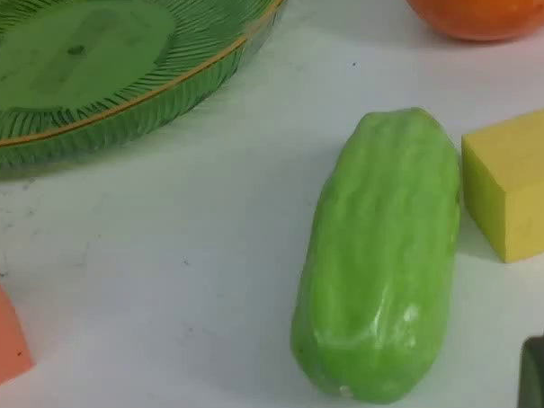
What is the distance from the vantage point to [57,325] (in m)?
0.301

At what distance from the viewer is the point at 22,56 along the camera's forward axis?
0.439 metres

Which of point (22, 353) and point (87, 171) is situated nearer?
point (22, 353)

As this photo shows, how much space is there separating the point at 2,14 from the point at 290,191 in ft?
0.778

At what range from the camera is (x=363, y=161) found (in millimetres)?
259

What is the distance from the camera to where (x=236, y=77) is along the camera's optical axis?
15.43 inches

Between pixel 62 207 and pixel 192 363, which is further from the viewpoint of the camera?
pixel 62 207

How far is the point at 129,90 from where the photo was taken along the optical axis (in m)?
0.395

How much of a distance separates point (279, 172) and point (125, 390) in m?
0.110

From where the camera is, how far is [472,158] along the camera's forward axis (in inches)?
10.79

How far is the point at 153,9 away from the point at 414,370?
0.955ft

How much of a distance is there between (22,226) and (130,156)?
0.054m

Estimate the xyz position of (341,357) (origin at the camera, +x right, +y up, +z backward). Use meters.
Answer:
(0.019, -0.041, -0.220)

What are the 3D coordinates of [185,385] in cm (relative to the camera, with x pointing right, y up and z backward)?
(-2.8, -6.0, -27.0)

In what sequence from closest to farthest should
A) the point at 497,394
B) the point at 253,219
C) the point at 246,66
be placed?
the point at 497,394
the point at 253,219
the point at 246,66

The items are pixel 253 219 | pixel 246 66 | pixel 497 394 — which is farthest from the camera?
pixel 246 66

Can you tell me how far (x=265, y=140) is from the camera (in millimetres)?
354

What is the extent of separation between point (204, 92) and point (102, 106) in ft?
0.217

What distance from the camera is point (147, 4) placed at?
17.92 inches

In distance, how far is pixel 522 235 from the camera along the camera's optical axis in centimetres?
27.0

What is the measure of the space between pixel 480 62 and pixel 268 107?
9.8 cm

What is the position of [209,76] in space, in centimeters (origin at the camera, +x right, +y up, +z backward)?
(-2.6, 5.2, -33.7)
